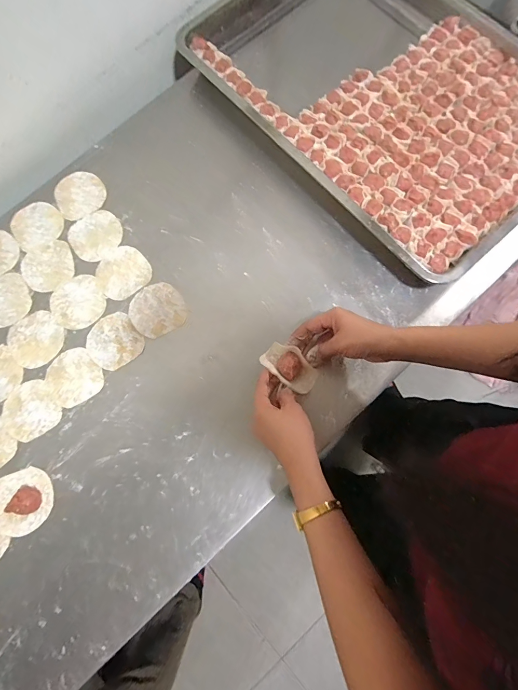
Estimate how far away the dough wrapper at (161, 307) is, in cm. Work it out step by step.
Opposite edges: (130, 323), (182, 297)
Physical size ≈ 8.5 cm
Size in the image = √((182 − 130)² + (323 − 297)²) = 58 px
Focal length ≈ 360 px
Distance from the camera = focal length × physical size / size in the image = 360 × 8.5 / 58 = 52.8 cm
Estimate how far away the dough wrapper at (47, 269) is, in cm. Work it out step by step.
Opposite edges: (22, 277), (73, 257)
Physical size ≈ 8.4 cm
Size in the image = √((73 − 22)² + (277 − 257)²) = 55 px
Distance from the camera = focal length × physical size / size in the image = 360 × 8.4 / 55 = 55.0 cm
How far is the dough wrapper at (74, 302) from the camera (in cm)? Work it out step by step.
Opposite edges: (54, 317), (101, 288)
Physical size ≈ 8.2 cm
Size in the image = √((101 − 54)² + (317 − 288)²) = 55 px
Distance from the camera = focal length × physical size / size in the image = 360 × 8.2 / 55 = 53.7 cm
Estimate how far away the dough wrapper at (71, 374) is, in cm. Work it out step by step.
Opposite edges: (55, 395), (100, 367)
Physical size ≈ 7.6 cm
Size in the image = √((100 − 55)² + (395 − 367)²) = 53 px
Distance from the camera = focal length × physical size / size in the image = 360 × 7.6 / 53 = 51.6 cm
